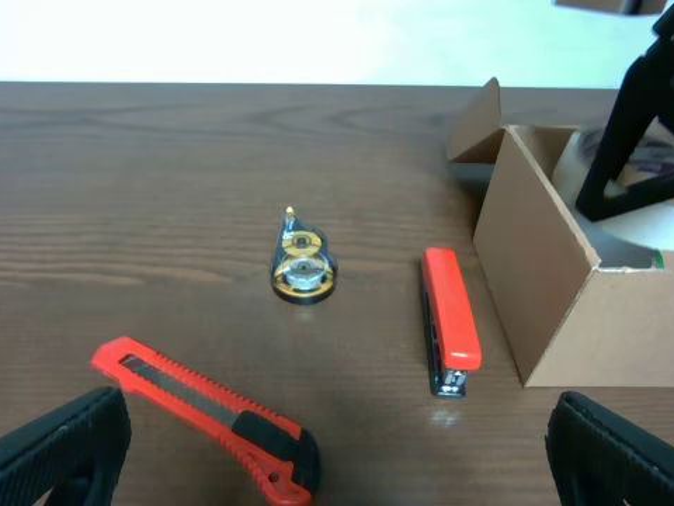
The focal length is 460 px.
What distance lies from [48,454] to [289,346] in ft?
0.69

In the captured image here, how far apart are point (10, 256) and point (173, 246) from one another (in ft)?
0.38

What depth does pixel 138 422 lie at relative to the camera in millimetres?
240

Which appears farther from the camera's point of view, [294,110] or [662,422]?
[294,110]

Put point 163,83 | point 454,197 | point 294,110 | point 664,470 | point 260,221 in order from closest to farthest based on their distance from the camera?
point 664,470 < point 260,221 < point 454,197 < point 294,110 < point 163,83

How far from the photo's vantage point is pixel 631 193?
225mm

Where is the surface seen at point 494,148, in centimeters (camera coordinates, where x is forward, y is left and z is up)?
(34.6, -12.0, 8.0)

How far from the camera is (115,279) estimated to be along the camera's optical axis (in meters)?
0.32

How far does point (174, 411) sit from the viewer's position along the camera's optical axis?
0.24 metres

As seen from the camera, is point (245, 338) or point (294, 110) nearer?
point (245, 338)

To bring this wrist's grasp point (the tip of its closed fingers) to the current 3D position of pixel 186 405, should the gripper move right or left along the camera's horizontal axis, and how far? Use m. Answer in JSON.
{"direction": "left", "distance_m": 0.079}

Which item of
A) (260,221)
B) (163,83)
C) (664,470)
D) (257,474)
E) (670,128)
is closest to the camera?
(664,470)

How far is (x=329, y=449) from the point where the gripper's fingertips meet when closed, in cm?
15.5

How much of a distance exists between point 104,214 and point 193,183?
77 mm

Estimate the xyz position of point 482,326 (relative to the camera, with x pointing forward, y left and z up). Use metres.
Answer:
(0.300, -0.096, -0.049)

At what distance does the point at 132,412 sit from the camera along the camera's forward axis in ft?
0.80

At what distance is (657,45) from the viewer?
0.568 ft

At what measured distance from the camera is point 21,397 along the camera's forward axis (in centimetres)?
24.8

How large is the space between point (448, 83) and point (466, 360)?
1.521 feet

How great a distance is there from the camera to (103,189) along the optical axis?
15.47 inches

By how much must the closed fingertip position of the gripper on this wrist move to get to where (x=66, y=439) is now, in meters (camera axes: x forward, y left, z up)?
(-0.019, 0.045, 0.003)

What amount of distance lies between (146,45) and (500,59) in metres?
0.44

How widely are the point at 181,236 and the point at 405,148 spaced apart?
24.2 cm

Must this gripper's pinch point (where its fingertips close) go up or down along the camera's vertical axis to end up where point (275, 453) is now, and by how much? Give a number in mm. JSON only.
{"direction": "down", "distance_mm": 63}

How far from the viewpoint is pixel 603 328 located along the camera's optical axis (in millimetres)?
225

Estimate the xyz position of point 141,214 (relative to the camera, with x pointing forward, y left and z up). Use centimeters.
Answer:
(37.0, 16.0, 3.1)

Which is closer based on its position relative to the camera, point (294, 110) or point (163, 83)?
point (294, 110)
